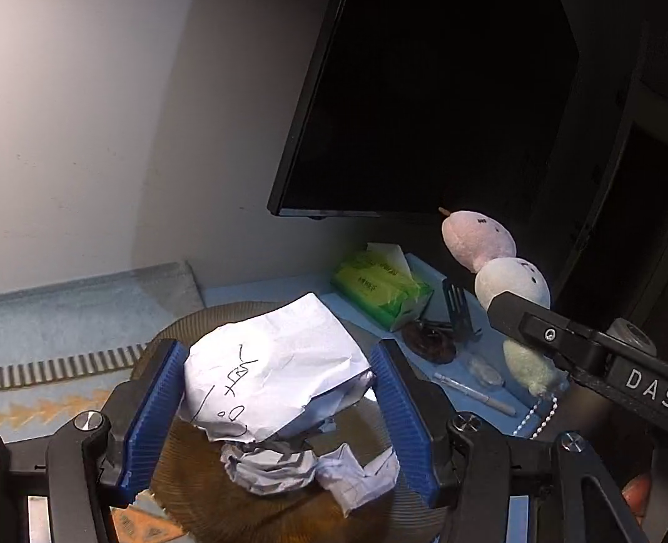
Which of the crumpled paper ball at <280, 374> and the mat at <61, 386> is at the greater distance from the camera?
the mat
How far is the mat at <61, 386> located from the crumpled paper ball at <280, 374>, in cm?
27.9 centimetres
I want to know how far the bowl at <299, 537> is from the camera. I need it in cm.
24.4 centimetres
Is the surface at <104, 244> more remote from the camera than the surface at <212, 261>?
no
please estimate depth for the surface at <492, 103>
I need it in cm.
52.4 centimetres
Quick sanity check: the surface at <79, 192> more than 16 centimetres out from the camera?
yes
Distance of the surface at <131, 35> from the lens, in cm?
25.2 centimetres
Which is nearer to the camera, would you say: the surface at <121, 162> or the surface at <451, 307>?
the surface at <121, 162>
